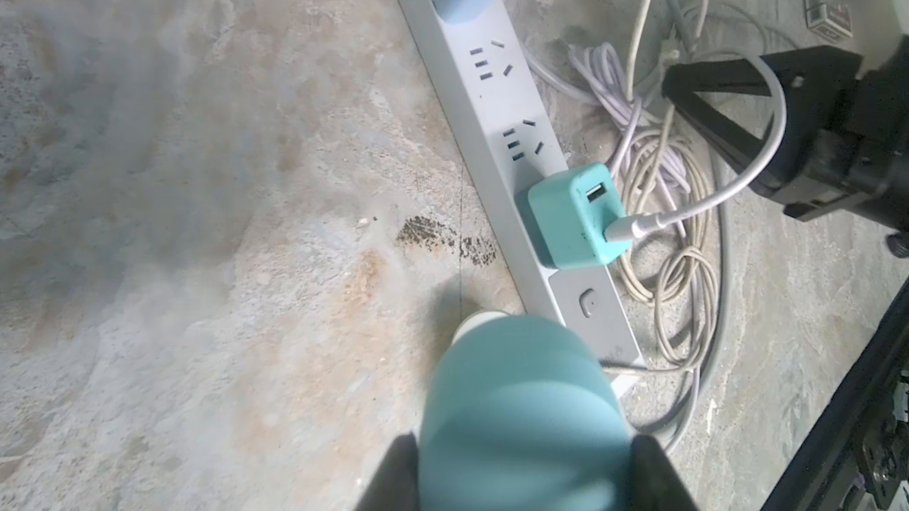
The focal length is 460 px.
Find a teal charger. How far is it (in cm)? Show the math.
Pixel: (575, 201)
Endpoints: (564, 171), (596, 264)
Size in the image = sqrt((596 - 564)^2 + (264 - 171)^2) = 98 px
Actual size: about 4.2 cm
Depth = focal length * actual size / size in the image = 460 * 4.2 / 98 = 19.7 cm
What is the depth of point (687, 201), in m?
0.35
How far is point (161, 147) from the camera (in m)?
0.19
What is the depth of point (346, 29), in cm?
23.6
